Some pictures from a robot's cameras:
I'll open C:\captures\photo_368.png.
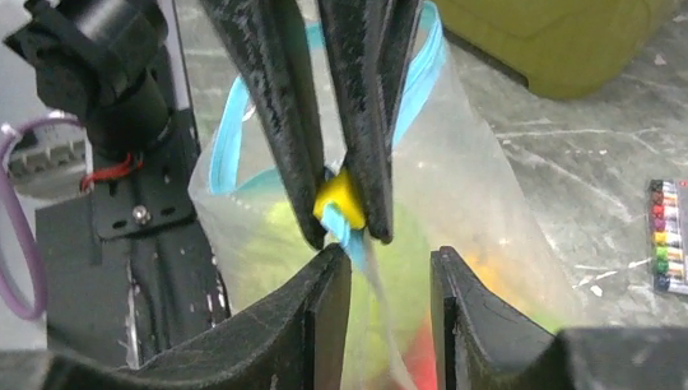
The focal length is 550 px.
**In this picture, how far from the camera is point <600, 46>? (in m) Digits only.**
0.406

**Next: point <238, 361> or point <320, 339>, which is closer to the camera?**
point <238, 361>

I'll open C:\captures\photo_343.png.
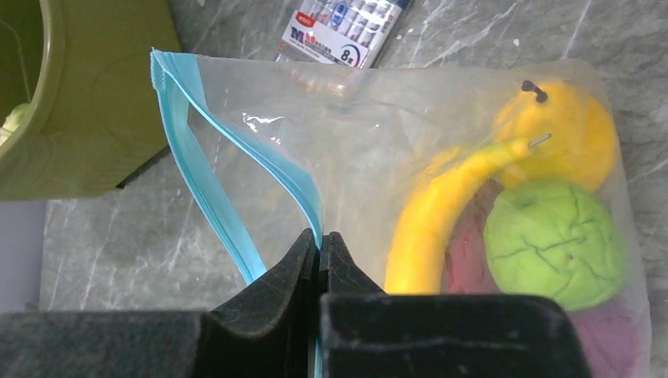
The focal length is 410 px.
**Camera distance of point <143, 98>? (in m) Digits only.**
0.395

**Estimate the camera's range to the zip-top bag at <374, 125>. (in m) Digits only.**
0.337

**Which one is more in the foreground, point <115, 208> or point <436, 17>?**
point <436, 17>

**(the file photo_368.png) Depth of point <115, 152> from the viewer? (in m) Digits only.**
0.454

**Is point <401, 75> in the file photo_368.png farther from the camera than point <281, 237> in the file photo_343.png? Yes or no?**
no

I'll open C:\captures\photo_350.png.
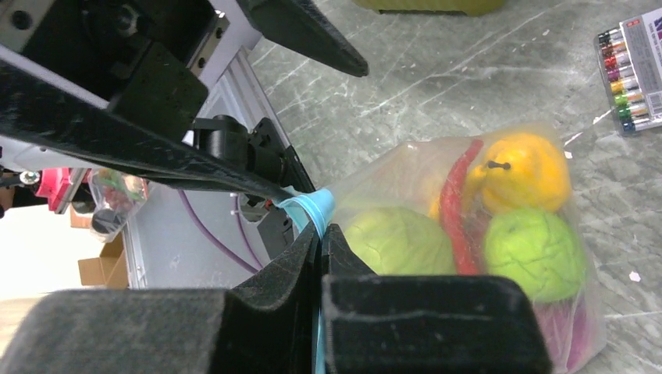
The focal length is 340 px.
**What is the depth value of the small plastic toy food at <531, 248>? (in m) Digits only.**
0.225

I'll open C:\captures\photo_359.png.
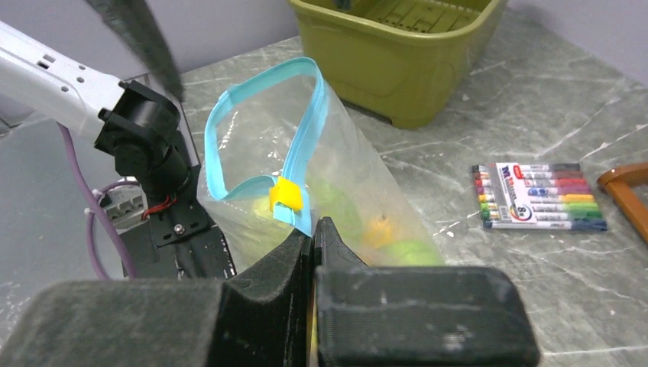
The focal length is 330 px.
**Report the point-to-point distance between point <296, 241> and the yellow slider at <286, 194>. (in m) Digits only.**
0.020

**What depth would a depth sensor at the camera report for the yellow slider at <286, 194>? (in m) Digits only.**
0.124

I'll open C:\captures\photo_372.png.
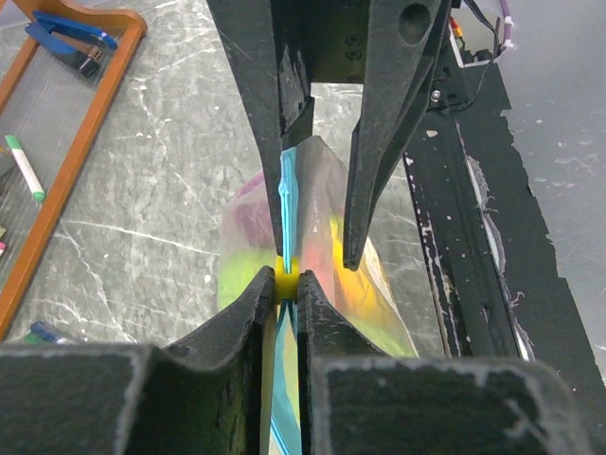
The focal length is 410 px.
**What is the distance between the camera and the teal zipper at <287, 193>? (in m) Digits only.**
0.138

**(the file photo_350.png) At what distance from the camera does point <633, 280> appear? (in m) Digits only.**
0.266

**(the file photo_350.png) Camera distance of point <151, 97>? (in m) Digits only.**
0.159

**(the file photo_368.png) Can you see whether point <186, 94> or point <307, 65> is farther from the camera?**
point <186, 94>

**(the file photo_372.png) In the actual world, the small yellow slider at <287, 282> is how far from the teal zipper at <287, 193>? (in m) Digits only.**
0.030

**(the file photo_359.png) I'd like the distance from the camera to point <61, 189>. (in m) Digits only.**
0.480

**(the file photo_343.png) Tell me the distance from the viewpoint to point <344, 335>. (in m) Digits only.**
0.033

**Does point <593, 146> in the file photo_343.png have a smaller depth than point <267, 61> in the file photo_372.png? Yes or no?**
no

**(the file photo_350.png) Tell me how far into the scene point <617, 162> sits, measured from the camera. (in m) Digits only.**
0.284

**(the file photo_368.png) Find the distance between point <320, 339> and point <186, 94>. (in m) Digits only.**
0.437

